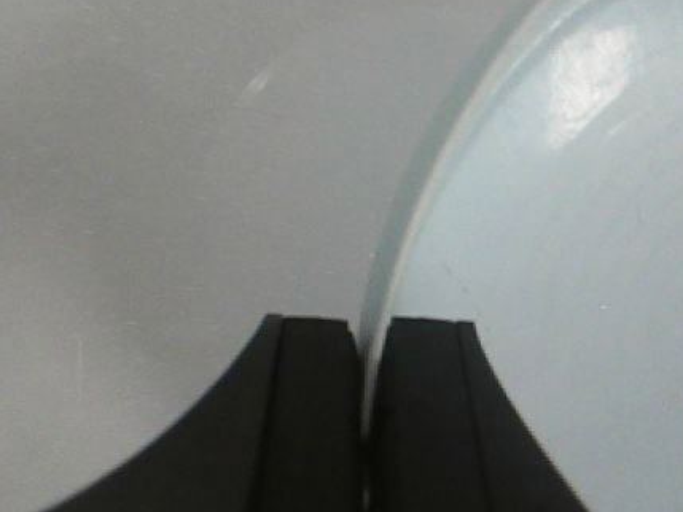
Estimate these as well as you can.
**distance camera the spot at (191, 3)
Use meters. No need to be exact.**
~0.19 metres

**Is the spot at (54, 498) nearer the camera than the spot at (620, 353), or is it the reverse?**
the spot at (620, 353)

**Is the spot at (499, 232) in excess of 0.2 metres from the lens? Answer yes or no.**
no

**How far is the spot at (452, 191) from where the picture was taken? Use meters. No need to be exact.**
~0.13 metres

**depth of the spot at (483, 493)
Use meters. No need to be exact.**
~0.08 metres

